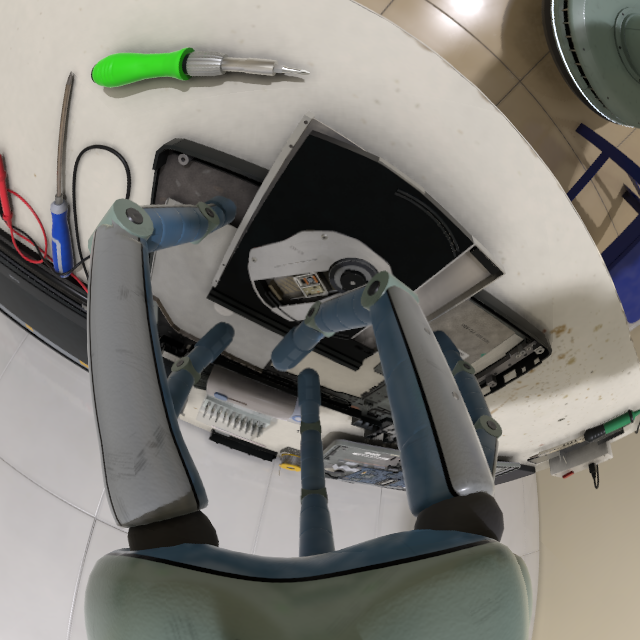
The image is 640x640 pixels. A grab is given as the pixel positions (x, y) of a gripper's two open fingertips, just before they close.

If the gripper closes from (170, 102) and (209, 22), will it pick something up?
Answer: Yes

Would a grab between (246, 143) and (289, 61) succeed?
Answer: No

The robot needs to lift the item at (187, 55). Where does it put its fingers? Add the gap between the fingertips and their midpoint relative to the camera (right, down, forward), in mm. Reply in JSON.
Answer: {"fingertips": [[190, 96], [193, 29]], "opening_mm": 38, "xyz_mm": [-64, -127, 98]}

